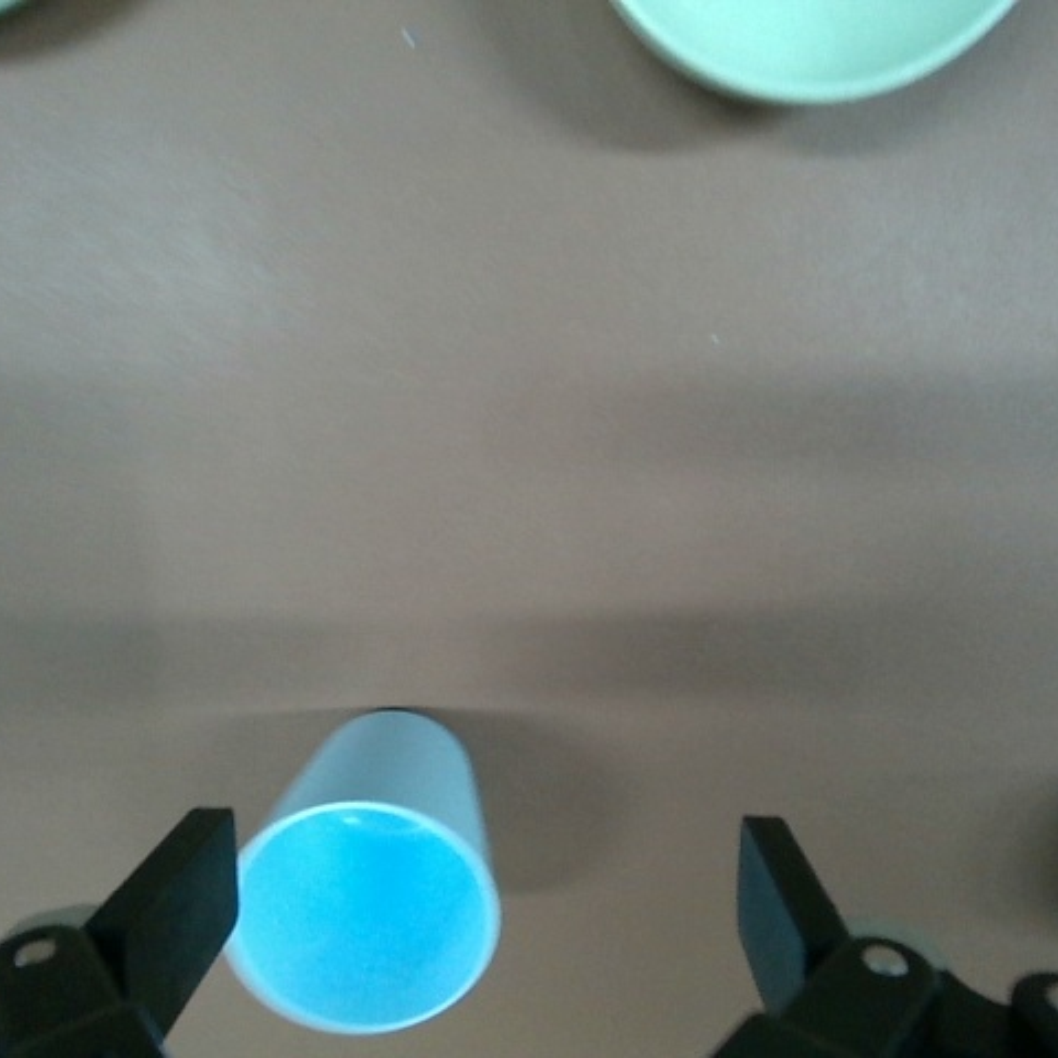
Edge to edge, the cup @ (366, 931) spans 75 mm.
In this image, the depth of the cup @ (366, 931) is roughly 282 mm.
